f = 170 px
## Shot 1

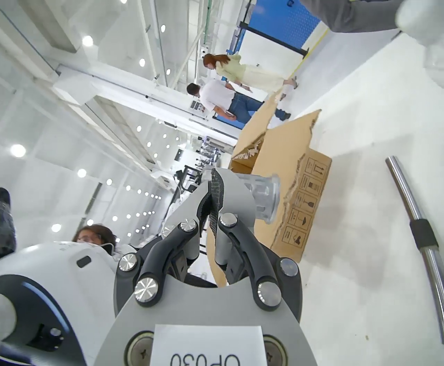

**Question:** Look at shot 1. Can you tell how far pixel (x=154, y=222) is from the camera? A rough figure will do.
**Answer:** 6.6 meters

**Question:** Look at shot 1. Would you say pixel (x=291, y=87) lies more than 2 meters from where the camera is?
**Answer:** yep

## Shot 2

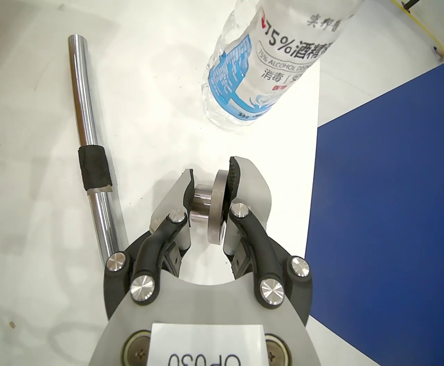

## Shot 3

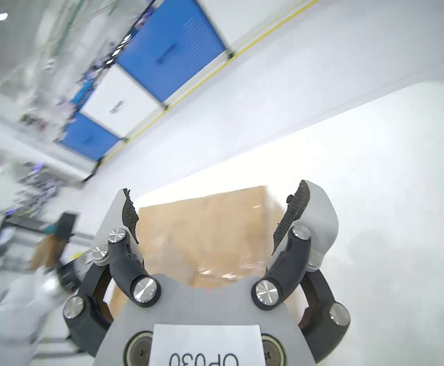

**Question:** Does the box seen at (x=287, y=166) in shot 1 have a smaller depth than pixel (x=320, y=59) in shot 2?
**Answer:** yep

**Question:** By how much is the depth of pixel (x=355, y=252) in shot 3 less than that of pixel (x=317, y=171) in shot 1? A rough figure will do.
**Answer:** 0.1 meters

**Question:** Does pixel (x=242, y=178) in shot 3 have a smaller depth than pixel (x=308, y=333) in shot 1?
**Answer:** nope

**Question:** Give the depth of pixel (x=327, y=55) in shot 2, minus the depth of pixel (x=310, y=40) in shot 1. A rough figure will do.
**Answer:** -1.2 meters

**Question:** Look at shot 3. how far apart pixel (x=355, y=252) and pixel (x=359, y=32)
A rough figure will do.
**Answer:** 1.9 meters

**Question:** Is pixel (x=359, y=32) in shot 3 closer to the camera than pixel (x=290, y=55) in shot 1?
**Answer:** yep

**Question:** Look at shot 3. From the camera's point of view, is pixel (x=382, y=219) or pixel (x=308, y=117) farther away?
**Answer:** pixel (x=308, y=117)

